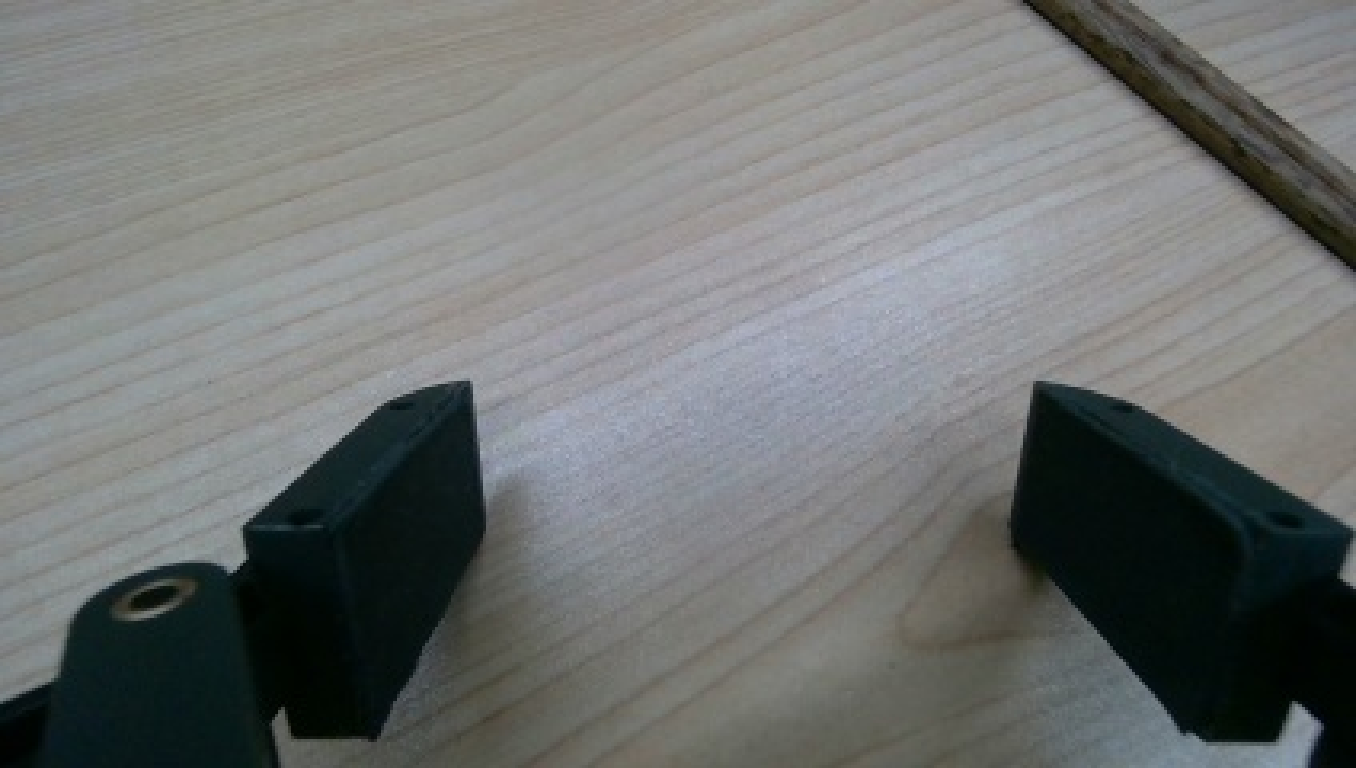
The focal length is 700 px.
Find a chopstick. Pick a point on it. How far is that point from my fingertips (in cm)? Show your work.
Where the fingertips would meet: pixel (737, 430), depth ≈ 11.4 cm
Chopstick: pixel (1191, 129), depth ≈ 14.0 cm
Ahead = object depth − fingertip depth = 14.0 − 11.4 = 2.6 cm
Right of the fingertips ≈ 9.4 cm
Down from the fingertips ≈ -5.9 cm
Straight-line distance = √(ahead² + right² + down²) = √(2.6² + 9.4² + (-5.9)²) = 11.4 cm
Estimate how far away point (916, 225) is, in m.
0.130
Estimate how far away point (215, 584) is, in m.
0.061
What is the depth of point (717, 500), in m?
0.105
